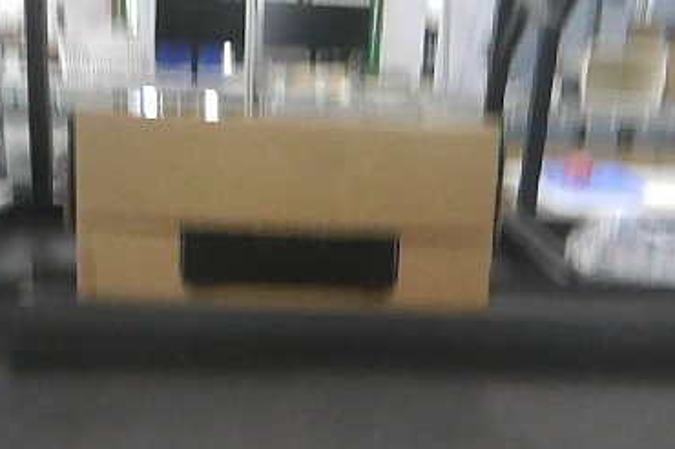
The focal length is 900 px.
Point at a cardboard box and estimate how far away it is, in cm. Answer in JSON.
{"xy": [170, 183], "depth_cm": 94.5}
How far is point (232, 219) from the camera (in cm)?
96.0
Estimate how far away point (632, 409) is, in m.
0.951
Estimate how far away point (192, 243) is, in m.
0.965
